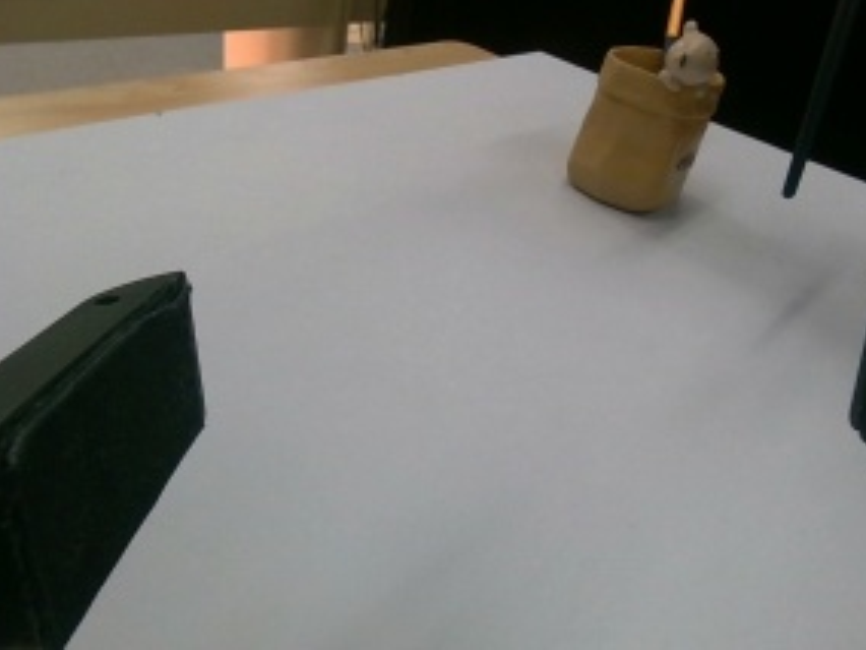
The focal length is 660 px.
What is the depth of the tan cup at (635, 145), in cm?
36.1
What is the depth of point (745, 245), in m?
0.38
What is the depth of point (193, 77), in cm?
49.3
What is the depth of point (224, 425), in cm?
20.6
